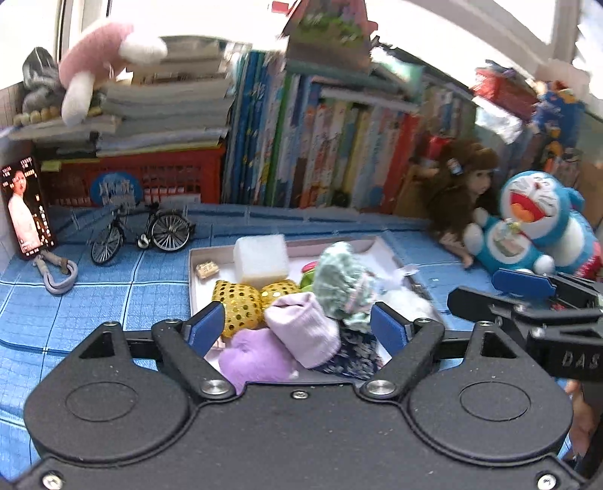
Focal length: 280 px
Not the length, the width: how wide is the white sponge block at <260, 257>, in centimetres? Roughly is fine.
6 centimetres
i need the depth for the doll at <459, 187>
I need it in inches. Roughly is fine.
19 inches
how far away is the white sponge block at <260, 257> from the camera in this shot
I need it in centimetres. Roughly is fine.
33 centimetres
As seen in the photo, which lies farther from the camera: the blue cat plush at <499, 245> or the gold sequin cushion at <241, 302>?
The blue cat plush
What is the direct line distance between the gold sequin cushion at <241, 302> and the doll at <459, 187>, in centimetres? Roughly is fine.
46 centimetres
